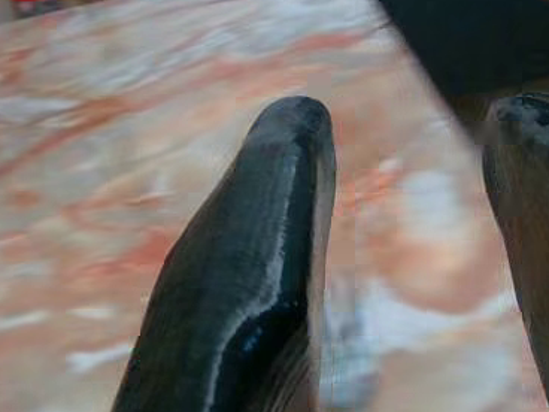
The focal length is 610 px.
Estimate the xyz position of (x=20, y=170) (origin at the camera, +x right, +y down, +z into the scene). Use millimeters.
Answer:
(-174, -25, 425)

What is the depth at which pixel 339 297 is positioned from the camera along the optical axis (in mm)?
242

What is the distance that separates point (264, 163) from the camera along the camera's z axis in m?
0.072

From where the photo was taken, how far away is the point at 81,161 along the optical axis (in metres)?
0.414

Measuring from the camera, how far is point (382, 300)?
9.24 inches

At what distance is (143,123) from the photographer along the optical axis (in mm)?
445

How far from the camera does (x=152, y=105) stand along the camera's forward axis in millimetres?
472

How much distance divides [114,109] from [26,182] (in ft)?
0.338

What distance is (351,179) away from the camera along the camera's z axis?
31.5 cm

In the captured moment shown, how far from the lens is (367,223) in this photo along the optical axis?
0.279m

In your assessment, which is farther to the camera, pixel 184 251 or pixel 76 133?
pixel 76 133

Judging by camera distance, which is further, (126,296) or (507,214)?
(126,296)

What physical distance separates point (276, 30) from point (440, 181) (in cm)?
32.6

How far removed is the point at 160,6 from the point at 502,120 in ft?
2.422

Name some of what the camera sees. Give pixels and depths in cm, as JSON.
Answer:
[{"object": "fork", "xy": [346, 384], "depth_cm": 20.6}]

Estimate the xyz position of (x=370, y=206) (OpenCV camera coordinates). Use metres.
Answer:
(0.048, 0.000, 0.290)

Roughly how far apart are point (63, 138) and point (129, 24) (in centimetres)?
30.5

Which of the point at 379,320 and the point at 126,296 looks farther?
the point at 126,296
